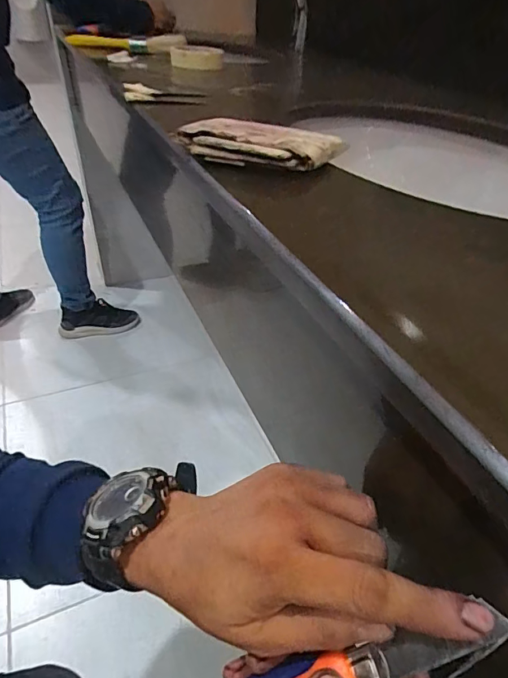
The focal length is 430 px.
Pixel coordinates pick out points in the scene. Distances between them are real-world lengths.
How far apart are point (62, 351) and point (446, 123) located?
4.143 ft

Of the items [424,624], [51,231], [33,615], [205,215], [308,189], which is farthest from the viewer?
[205,215]

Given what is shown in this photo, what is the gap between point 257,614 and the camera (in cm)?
19.4

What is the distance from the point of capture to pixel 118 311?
1528mm

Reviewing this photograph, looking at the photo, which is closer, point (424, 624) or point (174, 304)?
point (424, 624)

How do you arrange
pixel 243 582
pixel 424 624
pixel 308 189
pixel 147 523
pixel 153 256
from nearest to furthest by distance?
1. pixel 424 624
2. pixel 243 582
3. pixel 147 523
4. pixel 308 189
5. pixel 153 256

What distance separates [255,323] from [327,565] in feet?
5.113

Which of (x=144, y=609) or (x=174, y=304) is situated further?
(x=174, y=304)

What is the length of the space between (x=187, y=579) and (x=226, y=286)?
67.13 inches

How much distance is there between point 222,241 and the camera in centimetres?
169.8

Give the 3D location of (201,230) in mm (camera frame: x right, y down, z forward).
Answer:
(-188, -391, 1607)

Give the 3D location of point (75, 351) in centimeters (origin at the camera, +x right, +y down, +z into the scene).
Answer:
(-57.7, 4.2, 144.7)

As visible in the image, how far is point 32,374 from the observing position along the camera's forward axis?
53.72 inches

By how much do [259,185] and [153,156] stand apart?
514 millimetres

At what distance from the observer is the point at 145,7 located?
1073 millimetres

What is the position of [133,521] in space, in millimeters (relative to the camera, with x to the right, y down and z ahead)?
(-68, 103, 246)

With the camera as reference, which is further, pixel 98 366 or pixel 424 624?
pixel 98 366

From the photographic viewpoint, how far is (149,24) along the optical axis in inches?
45.41

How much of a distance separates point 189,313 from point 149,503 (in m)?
1.430

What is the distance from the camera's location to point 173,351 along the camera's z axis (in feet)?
4.706

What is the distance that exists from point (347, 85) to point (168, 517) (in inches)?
41.69

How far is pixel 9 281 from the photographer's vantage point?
2060 mm

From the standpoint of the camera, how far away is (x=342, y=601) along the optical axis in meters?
0.175
